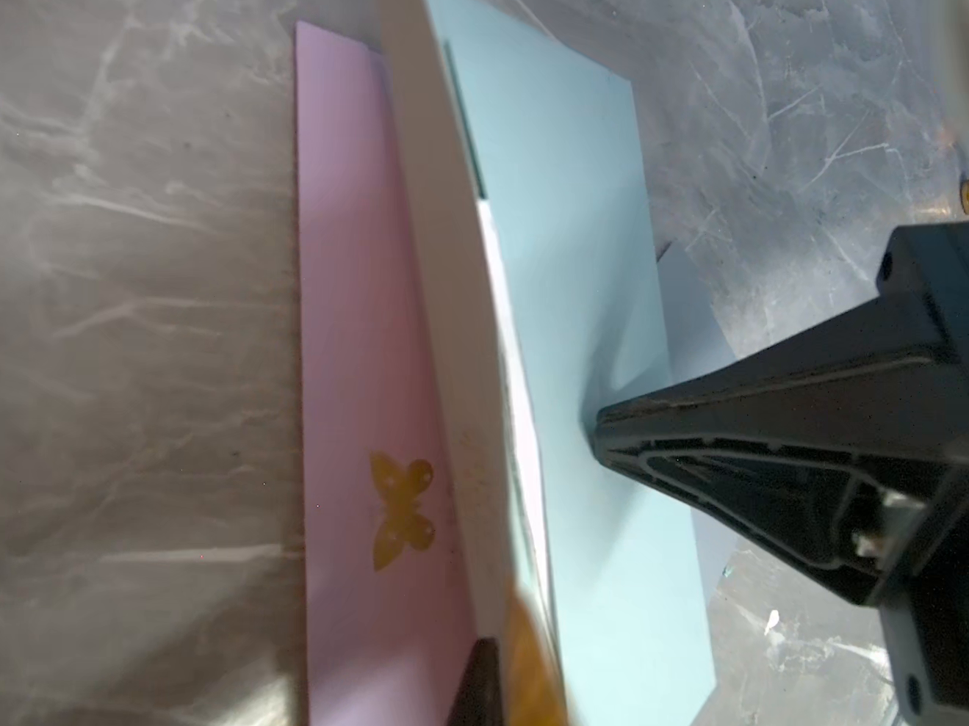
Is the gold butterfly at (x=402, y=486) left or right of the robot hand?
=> left
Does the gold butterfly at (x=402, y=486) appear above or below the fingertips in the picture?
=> above
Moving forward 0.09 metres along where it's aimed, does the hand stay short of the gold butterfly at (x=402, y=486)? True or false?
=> false
